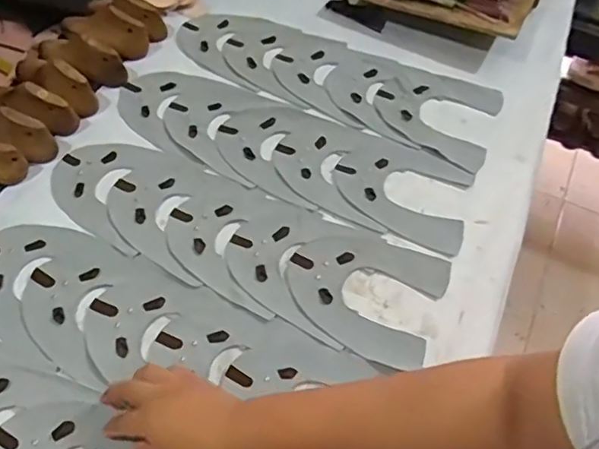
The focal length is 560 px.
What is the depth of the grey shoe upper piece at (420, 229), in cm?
68.9
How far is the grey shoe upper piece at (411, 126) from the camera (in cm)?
76.5
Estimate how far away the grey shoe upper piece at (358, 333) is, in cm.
60.6
